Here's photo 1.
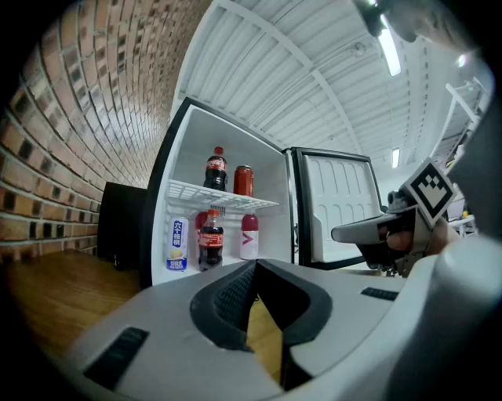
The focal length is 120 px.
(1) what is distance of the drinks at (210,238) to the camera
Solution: around 0.264 m
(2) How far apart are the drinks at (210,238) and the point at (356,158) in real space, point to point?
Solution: around 0.641 m
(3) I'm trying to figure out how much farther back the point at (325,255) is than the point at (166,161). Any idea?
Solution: around 0.112 m
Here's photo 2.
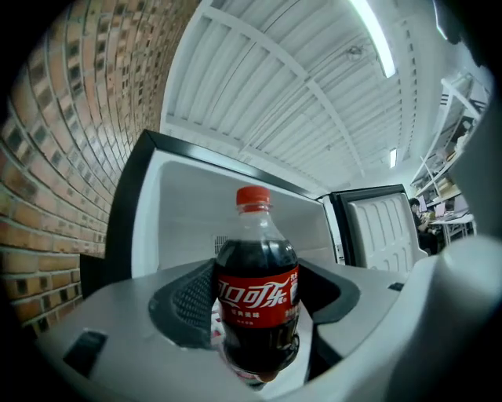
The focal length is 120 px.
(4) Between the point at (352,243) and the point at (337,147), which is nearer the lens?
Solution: the point at (352,243)
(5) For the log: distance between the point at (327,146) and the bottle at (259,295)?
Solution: around 2.850 m
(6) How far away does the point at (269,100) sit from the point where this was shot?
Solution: around 1.303 m
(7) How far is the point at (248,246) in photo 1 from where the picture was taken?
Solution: around 0.393 m
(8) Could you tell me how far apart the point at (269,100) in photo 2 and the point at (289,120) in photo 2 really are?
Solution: around 0.461 m
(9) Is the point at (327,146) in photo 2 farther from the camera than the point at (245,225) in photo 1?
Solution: yes
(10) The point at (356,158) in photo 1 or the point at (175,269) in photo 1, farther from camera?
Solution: the point at (356,158) in photo 1
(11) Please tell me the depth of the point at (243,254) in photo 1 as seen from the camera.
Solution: around 0.389 m
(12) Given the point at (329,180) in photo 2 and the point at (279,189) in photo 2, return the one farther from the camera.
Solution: the point at (329,180) in photo 2
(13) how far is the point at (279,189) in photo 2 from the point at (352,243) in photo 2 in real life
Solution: around 0.245 m
